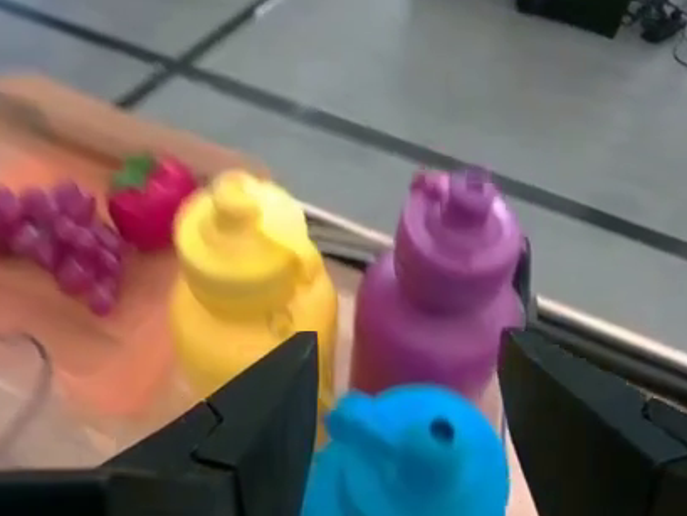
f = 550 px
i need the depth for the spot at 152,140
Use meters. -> 0.424 meters
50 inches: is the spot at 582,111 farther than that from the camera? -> yes
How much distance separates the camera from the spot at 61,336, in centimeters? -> 37.0 centimeters
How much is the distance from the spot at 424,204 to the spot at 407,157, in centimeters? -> 164.3 centimeters
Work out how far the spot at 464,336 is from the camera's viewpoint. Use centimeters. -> 21.6 centimeters
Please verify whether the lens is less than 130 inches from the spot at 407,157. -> yes
